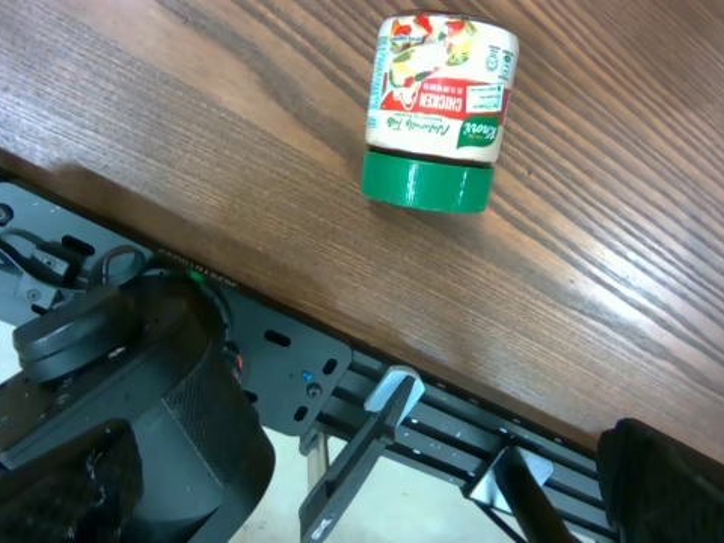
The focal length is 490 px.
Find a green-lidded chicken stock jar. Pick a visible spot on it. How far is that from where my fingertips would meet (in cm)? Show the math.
Where the fingertips would meet: at (373, 445), depth ≈ 9.5 cm
Green-lidded chicken stock jar: at (444, 68), depth ≈ 20.9 cm
Ahead = object depth - fingertip depth = 20.9 - 9.5 = 11.4 cm
Right of the fingertips ≈ 2.9 cm
Down from the fingertips ≈ -12.1 cm
Distance = √(ahead² + right² + down²) = √(11.4² + 2.9² + (-12.1)²) = 16.9 cm
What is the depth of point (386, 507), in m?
0.356
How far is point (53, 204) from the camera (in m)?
0.236
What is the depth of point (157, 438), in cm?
13.1
